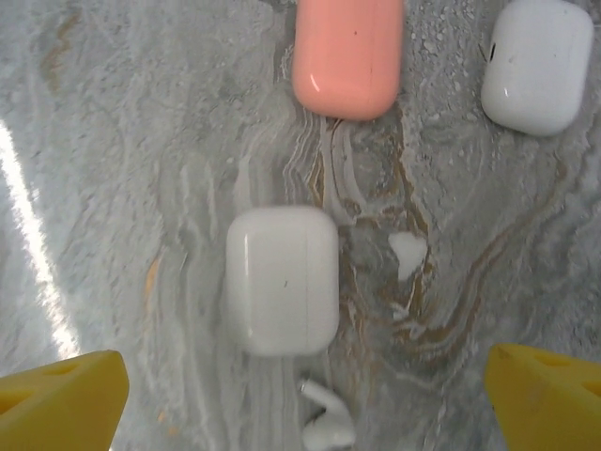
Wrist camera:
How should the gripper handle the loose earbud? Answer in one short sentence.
Pinch it gently, since it is small and could slip or be damaged.
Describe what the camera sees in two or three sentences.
Several small, glossy rounded cases, white and coral pink, lie on a grey marbled surface, along with a loose white earbud. Yellow gripper fingers show at the lower left and right corners. A bright streak of reflected light runs down the left side.
Relative to the gripper, is the orange case at x=347, y=57 on the left? Return a boolean.
False
distance left right from fingers to the white case at x=282, y=279? Give it in millimeters. No need to be exact.
Left: 8 mm
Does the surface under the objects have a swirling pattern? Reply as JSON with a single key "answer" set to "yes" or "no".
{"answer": "yes"}
